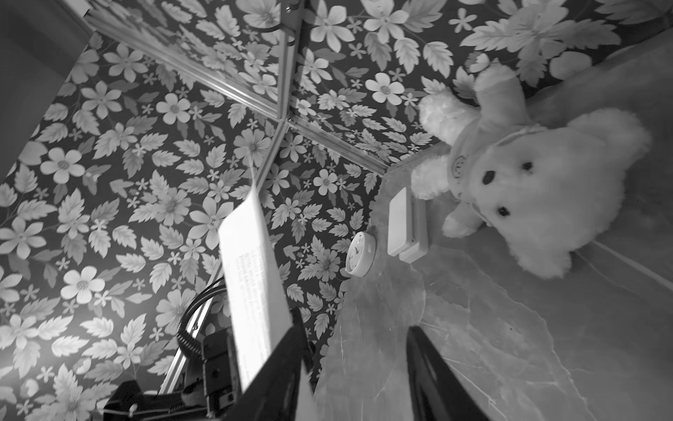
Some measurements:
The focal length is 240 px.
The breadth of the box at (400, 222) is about 82 millimetres.
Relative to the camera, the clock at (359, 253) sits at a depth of 687 millimetres.
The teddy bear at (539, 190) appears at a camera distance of 213 millimetres.
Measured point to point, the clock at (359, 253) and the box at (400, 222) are 225 millimetres apart.
